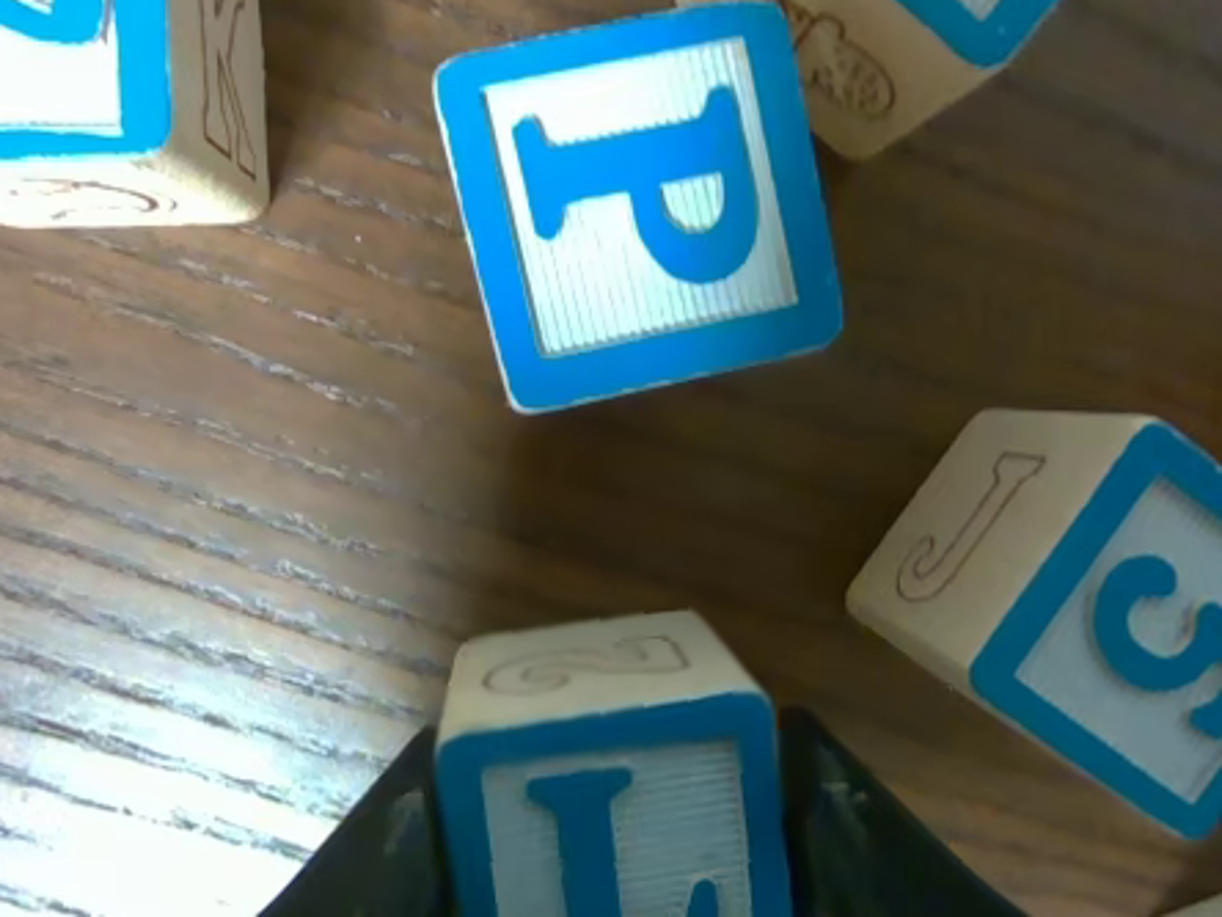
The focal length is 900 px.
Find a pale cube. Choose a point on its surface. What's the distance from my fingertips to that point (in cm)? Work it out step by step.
Where the fingertips would meet: at (589, 799), depth ~ 9.5 cm
Pale cube: at (609, 797), depth ~ 7.8 cm
Ahead = object depth - fingertip depth = 7.8 - 9.5 = -1.7 cm
Right of the fingertips ~ 0.2 cm
Down from the fingertips ~ -0.6 cm
Straight-line distance = sqrt(ahead**2 + right**2 + down**2) = sqrt((-1.7)**2 + 0.2**2 + (-0.6)**2) = 1.8 cm
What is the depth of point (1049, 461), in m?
0.088
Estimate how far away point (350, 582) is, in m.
0.105
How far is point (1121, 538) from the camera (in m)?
0.080
